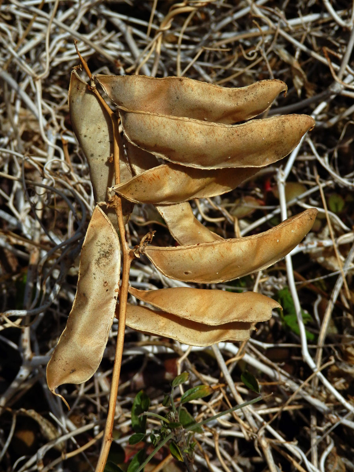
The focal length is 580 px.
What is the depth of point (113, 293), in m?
0.216
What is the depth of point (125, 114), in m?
0.214
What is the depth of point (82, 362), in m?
0.215
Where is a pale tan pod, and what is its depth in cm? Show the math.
Location: (89, 307)
Edge pixels: (66, 404), (107, 218)
Size in pixels = √((107 - 66)² + (404 - 218)²) = 190 px
True size ≈ 7.0 cm
Depth = focal length × true size / size in pixels = 580 × 7.0 / 190 = 21.4 cm
